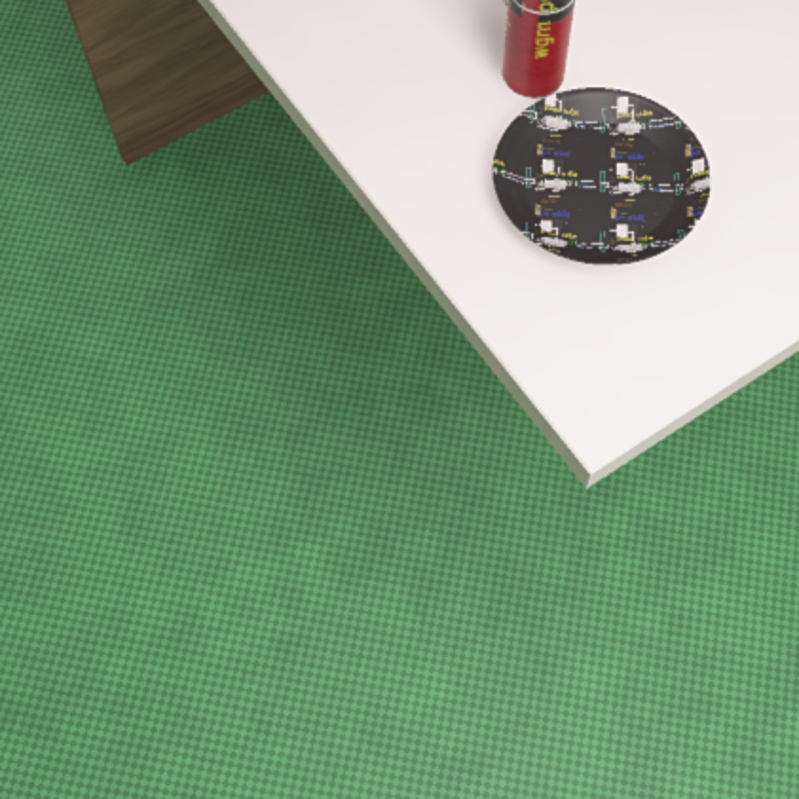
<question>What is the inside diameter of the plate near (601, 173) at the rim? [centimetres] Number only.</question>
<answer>16.9</answer>
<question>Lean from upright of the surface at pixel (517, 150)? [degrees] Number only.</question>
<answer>64</answer>
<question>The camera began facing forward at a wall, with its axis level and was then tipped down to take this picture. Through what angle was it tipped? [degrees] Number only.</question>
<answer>63</answer>
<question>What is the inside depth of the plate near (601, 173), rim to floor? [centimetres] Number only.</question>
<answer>1.2</answer>
